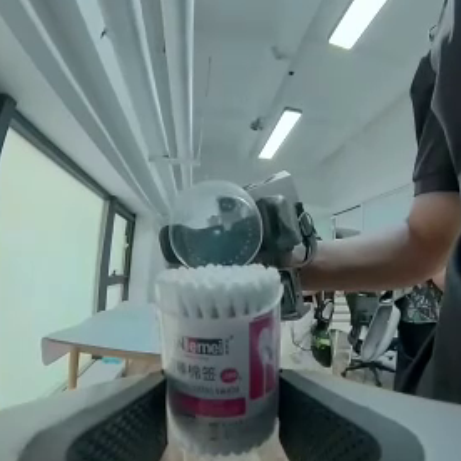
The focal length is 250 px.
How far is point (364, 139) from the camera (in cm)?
347.3
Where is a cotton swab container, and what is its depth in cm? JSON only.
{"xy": [219, 314], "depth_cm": 8.5}
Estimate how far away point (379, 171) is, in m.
3.311
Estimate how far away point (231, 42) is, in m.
2.013
